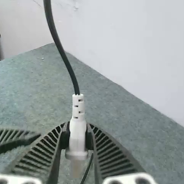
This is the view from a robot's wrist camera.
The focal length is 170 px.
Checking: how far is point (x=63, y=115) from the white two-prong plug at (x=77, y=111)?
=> 370 millimeters
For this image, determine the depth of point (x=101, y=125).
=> 460 millimeters
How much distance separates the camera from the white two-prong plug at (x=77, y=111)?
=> 112 millimeters
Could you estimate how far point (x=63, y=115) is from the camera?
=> 471 millimeters
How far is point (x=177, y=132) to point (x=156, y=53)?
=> 217 millimeters
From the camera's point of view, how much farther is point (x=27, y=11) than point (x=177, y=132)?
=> 321 millimeters
